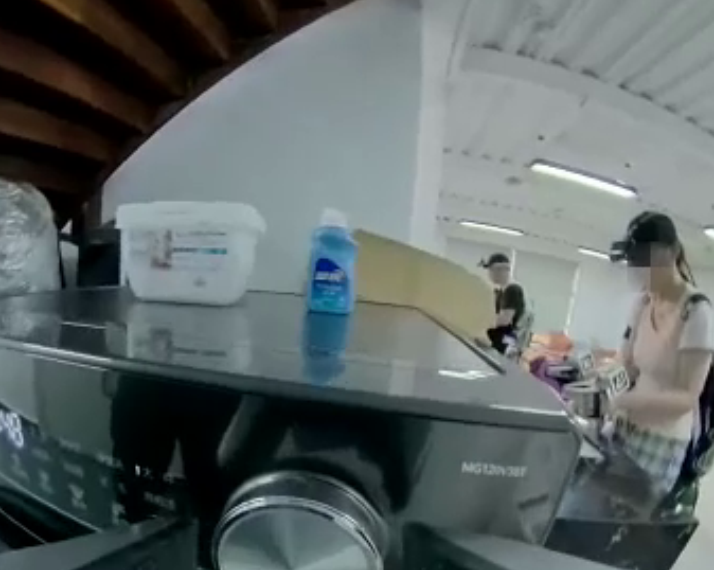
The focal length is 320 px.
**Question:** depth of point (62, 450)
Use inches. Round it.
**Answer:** 4

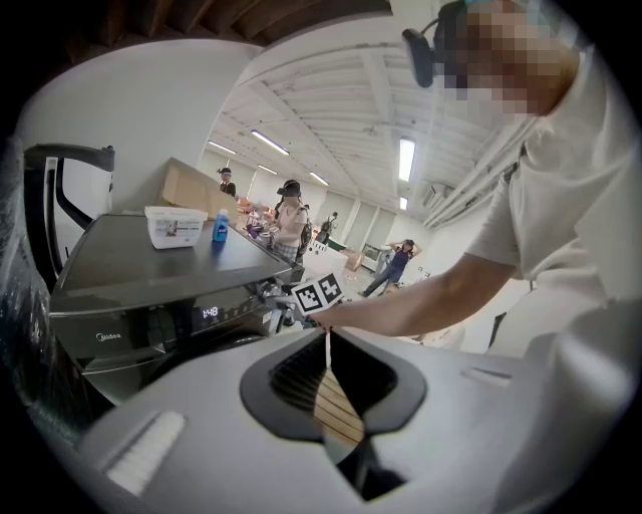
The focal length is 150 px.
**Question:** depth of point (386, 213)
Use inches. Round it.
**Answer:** 175

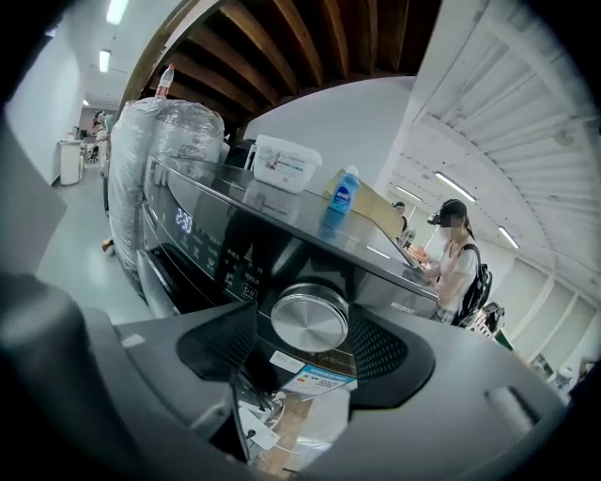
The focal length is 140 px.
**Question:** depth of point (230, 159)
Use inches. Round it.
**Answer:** 44

